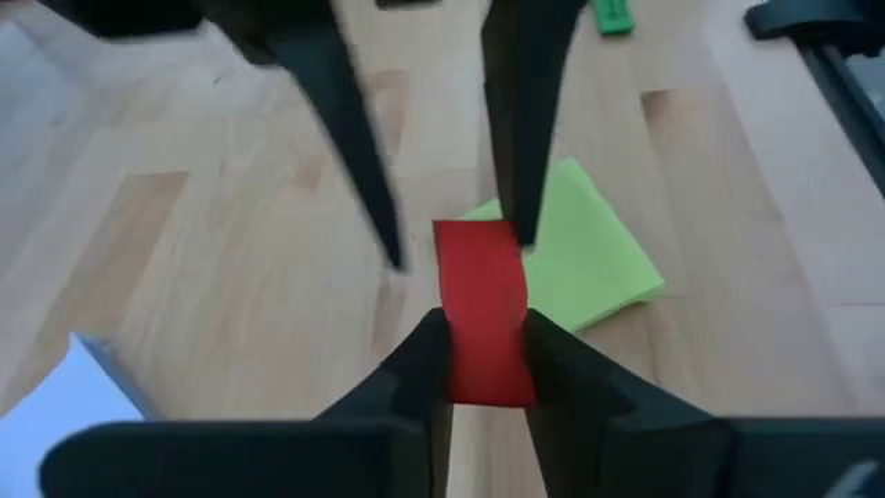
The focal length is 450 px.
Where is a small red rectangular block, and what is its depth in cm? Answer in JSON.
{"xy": [484, 291], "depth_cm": 10.1}
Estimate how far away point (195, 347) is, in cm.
21.7
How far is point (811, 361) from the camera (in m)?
0.170
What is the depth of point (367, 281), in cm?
22.1
